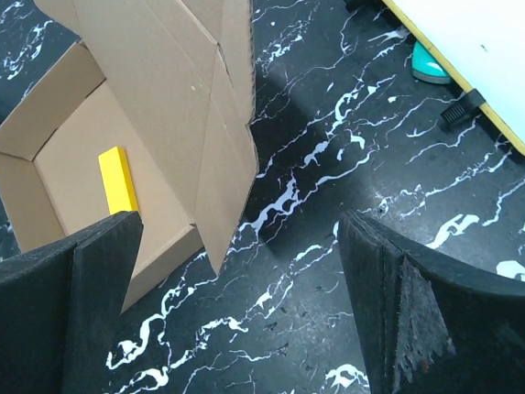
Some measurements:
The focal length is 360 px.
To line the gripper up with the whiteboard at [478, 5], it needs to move 7 in to the right.
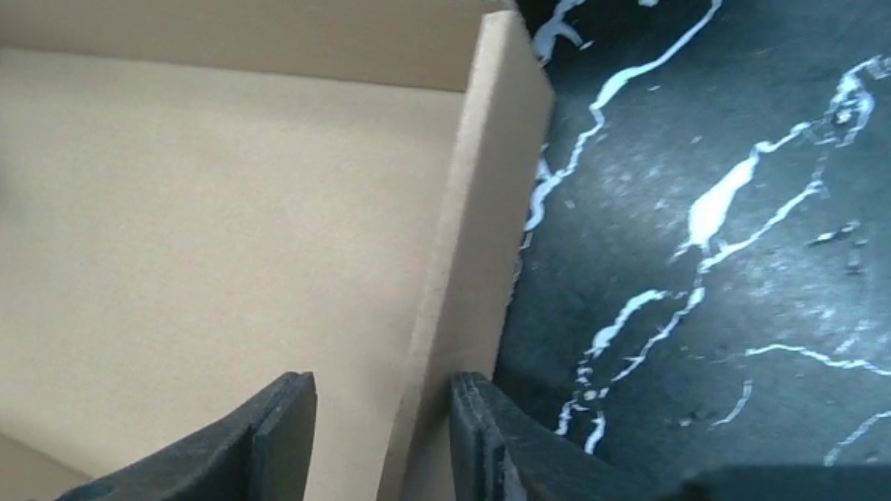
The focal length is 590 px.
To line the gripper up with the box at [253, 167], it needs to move 2 in to the left.
